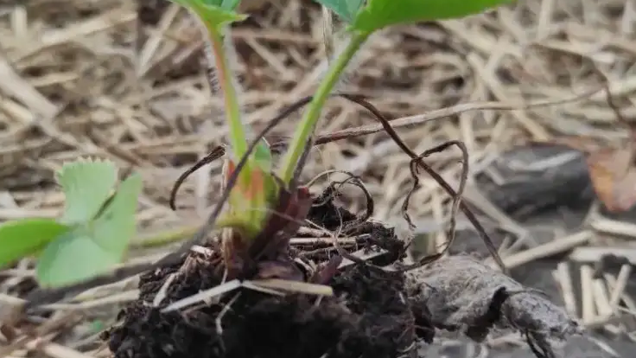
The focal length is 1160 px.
Q: Find out if the green stem @ [318, 106] is farther than 50 cm from the camera
Return a boolean.
A: False
Q: Measure the spot at [372, 296] to the green stem @ [318, 106], straight line.
A: 5.0 cm
Q: Please determine how far apart the spot at [399, 10] and the spot at [429, 5] are.
A: 0.7 cm
Q: So how far away from us is the spot at [279, 179] in this picture?
A: 27.4 cm
Q: What is the depth value of the spot at [399, 10]?
A: 25.7 cm
Q: Is the spot at [372, 296] less than 60 cm away from where the picture was taken? Return a boolean.
A: True
